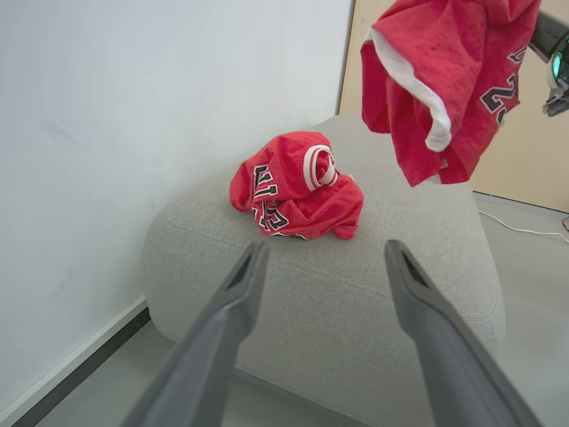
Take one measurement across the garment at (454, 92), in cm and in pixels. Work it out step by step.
Physical size ≈ 13.0 cm
Edge pixels: (363, 92), (517, 92)
Apparent size = 517 - 363 = 154 px
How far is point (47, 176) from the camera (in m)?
0.39
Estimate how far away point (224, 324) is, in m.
0.07
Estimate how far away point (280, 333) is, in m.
0.40
